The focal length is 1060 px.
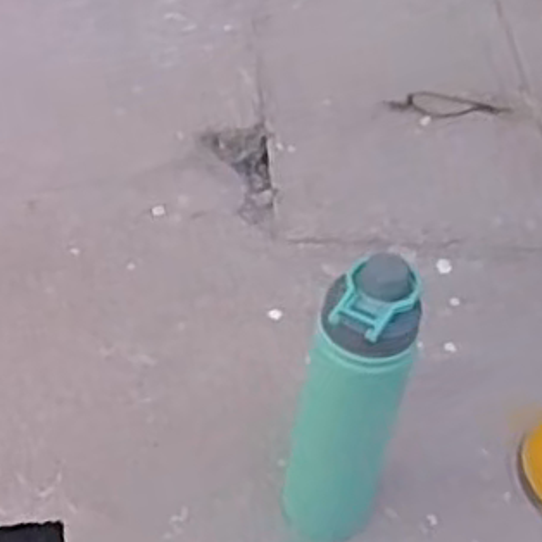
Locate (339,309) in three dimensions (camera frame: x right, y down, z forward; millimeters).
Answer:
(46, 27, 721)

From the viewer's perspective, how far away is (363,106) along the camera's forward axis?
4.593 ft

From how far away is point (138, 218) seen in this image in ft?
3.833

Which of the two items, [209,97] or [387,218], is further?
[209,97]

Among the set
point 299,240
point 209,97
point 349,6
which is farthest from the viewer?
point 349,6

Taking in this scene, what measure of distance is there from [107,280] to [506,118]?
606 mm

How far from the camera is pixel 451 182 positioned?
4.203 ft

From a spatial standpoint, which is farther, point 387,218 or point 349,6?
point 349,6

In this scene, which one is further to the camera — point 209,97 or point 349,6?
point 349,6

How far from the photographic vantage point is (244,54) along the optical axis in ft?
4.843

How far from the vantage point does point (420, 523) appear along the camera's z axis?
898mm

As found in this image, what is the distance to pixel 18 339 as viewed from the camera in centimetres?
101.7

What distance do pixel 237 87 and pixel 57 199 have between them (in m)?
0.317

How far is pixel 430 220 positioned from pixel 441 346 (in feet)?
0.646

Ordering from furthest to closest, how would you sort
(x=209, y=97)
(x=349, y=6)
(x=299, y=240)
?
1. (x=349, y=6)
2. (x=209, y=97)
3. (x=299, y=240)

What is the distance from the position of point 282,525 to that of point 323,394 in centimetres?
15.3

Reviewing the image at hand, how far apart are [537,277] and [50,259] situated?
0.529 metres

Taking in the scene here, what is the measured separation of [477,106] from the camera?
1426 mm

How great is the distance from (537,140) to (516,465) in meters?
0.555

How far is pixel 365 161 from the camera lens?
130.0 cm

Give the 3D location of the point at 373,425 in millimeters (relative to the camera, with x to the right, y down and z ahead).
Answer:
(78, 117, 795)

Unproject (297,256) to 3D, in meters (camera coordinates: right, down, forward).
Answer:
(0.028, -0.015, 1.149)

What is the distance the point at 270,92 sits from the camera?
55.36 inches
